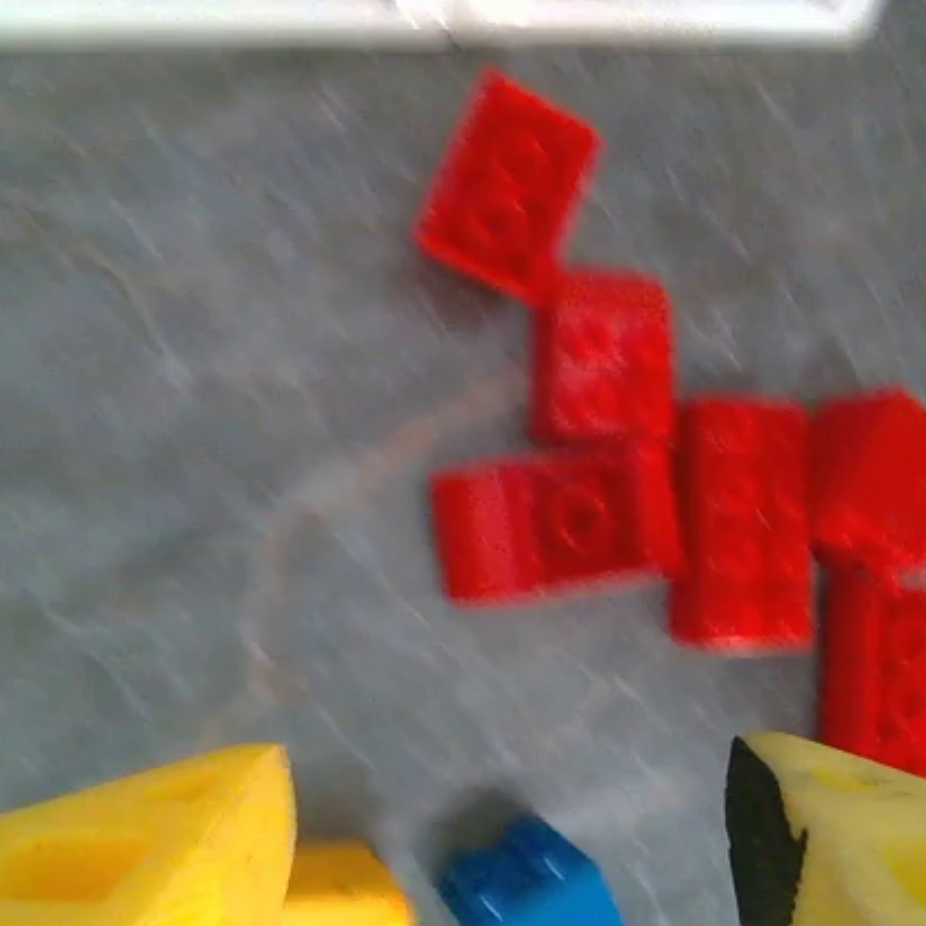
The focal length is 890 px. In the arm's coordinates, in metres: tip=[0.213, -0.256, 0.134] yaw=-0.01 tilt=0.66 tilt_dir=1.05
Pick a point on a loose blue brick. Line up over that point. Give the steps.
Loose blue brick: at (539, 915)
Where the gripper would land: (326, 659)
Gap right in the image ~ 0.041 m
Gap up in the image ~ -0.054 m
Image right, in the arm's axes = (cos(yaw), sin(yaw)) = (cos(-0.01), sin(-0.01)) = (1.000, -0.010)
Image up, in the arm's axes = (-sin(yaw), cos(yaw)) = (0.010, 1.000)
Move = gap right * image right + gap up * image up = 0.041 * (1.000, -0.010) + (-0.054) * (0.010, 1.000) = (0.040, -0.054) m
Goal = tip + move = (0.213, -0.256) + (0.040, -0.054) = (0.253, -0.310) m
Length of the move = sqrt(0.040**2 + (-0.054)**2) = 0.067 m
Lined up to begin with (within 0.02 m)? 0.067 >= 0.02, so no
